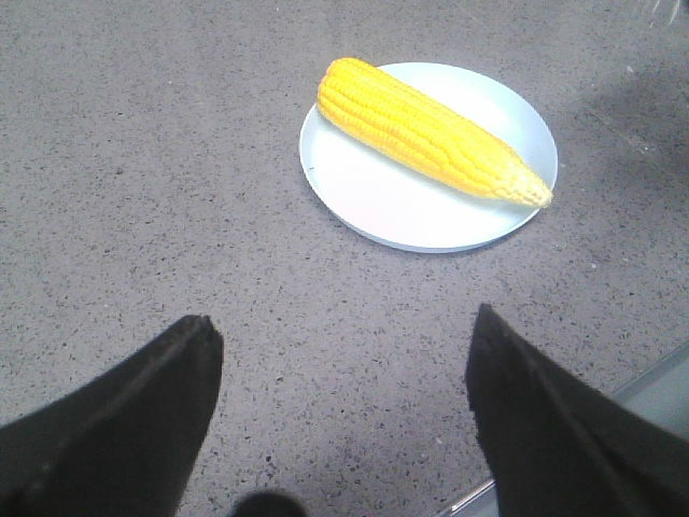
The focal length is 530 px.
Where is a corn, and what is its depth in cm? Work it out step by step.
Position in the image: (379, 110)
Endpoints: (323, 78), (546, 205)
Span in pixels = sqrt((546 - 323)^2 + (205 - 78)^2) = 257 px
True span: about 17.7 cm
Distance = focal length * true span / span in pixels = 530 * 17.7 / 257 = 36.5 cm
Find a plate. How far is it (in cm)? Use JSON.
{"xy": [398, 207], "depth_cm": 36.5}
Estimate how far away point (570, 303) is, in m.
0.33
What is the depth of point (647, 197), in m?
0.38
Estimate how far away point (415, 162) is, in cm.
36.1
